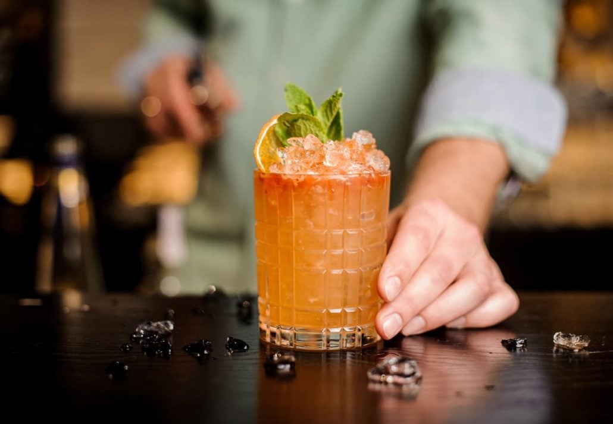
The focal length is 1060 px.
Out of the mint sprig and the bottle in background, the one further from the camera is the bottle in background.
A string stretched from the mint sprig seen at (309,116) to the bottle in background seen at (67,225) would measure 41.1 cm.
In camera coordinates, the cocktail glass seen at (320,258) has a depth of 67.6 cm.
As far as I can tell, the spot at (272,279) is 70.0 cm from the camera.
Between the dried orange slice seen at (266,145) and the gray sleeve cuff seen at (495,116), the distance is 25.3 cm.
Out of the dried orange slice and the gray sleeve cuff seen at (495,116), closest to the camera is the dried orange slice.
The straight-line distance between the cocktail glass seen at (320,258) and the spot at (277,238) is 3.4 cm.
